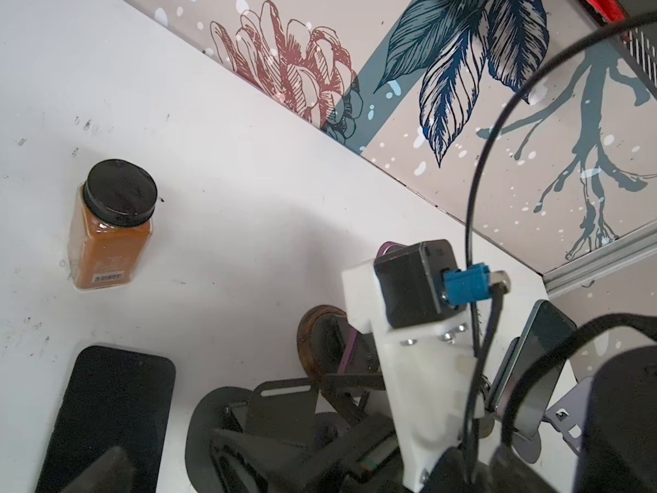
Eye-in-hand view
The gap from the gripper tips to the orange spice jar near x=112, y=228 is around 20.3 cm.
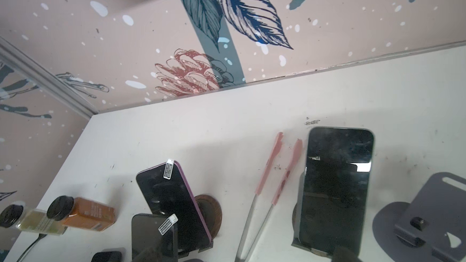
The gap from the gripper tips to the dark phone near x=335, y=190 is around 16.2 cm.
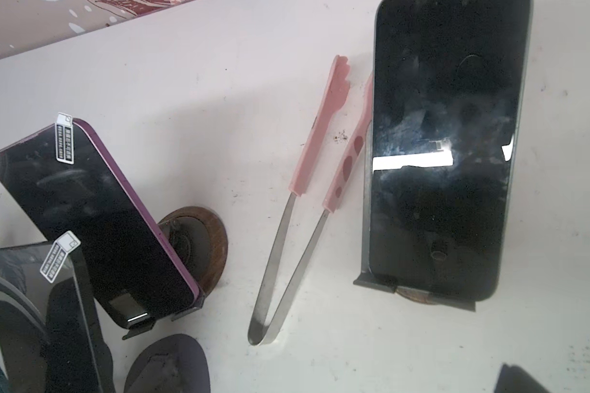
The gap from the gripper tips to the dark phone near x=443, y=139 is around 11.6 cm.
